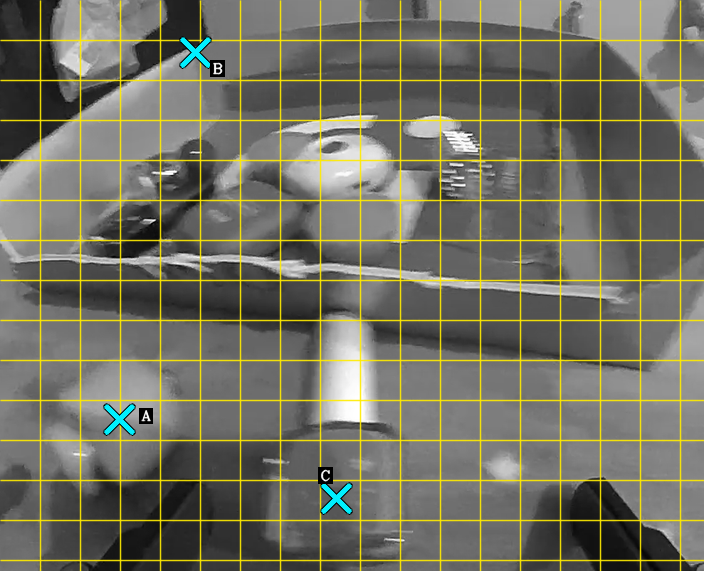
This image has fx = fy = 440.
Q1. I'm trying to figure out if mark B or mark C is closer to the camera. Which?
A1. mark C

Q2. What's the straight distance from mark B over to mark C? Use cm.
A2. roughly 35.7 cm

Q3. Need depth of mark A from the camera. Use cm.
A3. roughly 10.8 cm

